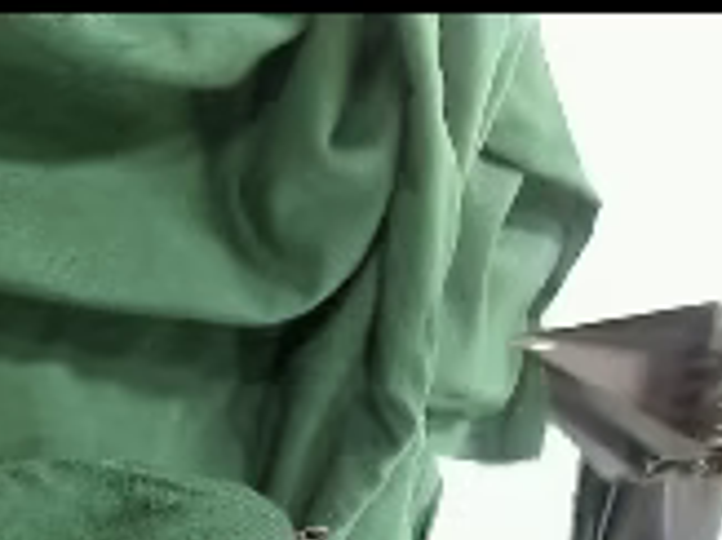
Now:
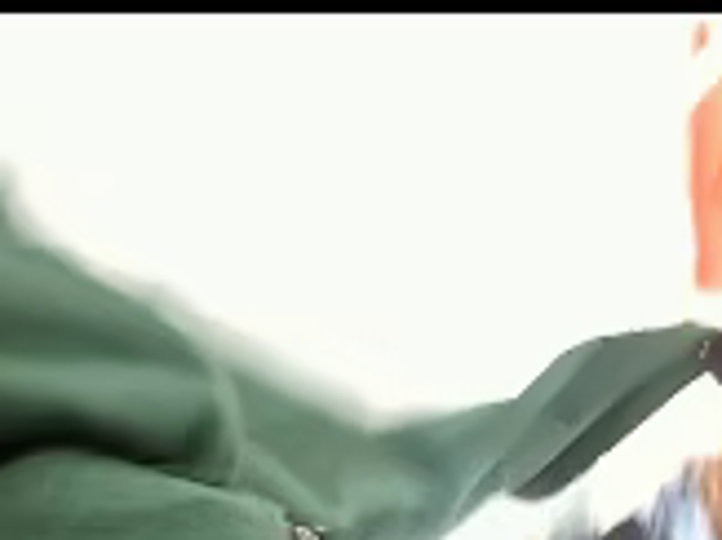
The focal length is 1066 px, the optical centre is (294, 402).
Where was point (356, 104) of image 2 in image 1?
out of view
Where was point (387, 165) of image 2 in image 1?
out of view
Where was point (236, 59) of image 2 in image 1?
out of view
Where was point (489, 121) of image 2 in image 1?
out of view
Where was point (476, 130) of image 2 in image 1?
out of view
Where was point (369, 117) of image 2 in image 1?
out of view
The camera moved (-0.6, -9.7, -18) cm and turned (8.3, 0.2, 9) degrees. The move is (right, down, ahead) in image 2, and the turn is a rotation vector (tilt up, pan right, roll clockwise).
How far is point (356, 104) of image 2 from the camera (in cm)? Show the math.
Same point in image 1: out of view, so can't triangulate
Estimated depth ≈ 55.1 cm
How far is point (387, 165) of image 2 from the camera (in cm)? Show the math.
Same point in image 1: out of view, so can't triangulate
Estimated depth ≈ 58.1 cm
